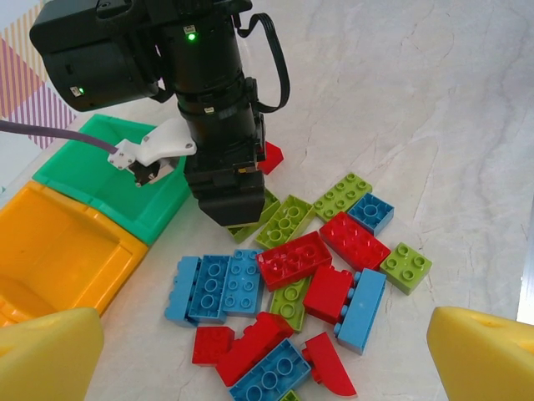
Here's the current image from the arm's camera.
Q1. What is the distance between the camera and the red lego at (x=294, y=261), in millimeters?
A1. 307 mm

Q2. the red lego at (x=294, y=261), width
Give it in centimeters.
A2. 3.6 cm

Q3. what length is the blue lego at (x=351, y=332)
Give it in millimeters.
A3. 65 mm

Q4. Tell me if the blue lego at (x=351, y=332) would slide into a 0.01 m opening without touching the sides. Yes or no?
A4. no

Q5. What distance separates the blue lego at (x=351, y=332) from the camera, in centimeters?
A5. 25.6 cm

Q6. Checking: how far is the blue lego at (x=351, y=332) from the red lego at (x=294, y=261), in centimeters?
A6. 8.0 cm

